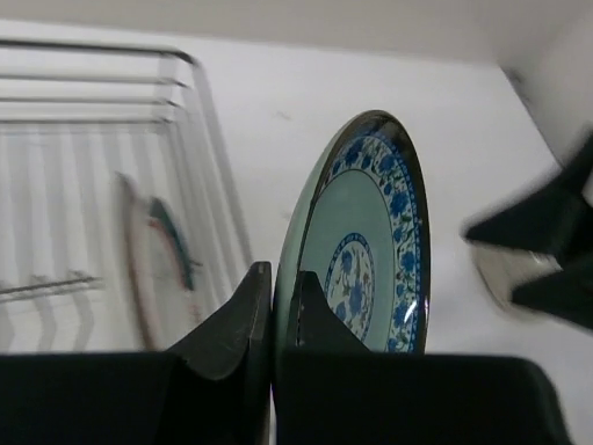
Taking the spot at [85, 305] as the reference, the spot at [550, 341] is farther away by 17.5 cm.
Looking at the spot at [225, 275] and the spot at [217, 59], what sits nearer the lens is the spot at [225, 275].
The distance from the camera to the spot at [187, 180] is 55.7 cm.
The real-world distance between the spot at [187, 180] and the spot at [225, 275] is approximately 13.0 cm.
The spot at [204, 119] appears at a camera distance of 61.0 cm.
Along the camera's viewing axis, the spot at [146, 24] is 61.6 cm out.
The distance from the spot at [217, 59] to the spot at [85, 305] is 40.1 cm.
